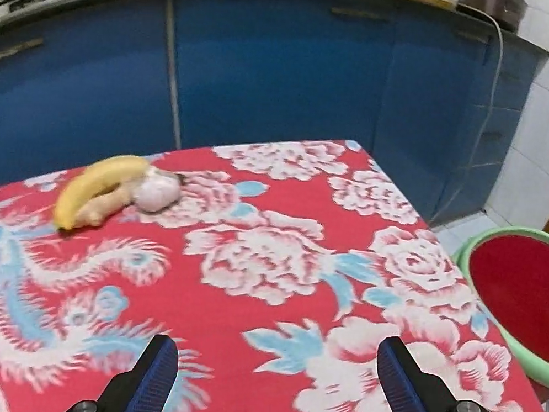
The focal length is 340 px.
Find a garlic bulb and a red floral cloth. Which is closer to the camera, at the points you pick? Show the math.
Garlic bulb: pixel (158, 193), depth ≈ 33.4 cm
Red floral cloth: pixel (232, 292), depth ≈ 28.0 cm
Compare the depths: 28.0 < 33.4
Closer to the camera: red floral cloth
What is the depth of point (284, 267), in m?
0.305
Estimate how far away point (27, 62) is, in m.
0.363
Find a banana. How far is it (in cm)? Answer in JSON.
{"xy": [95, 188], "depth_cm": 34.9}
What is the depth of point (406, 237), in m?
0.344
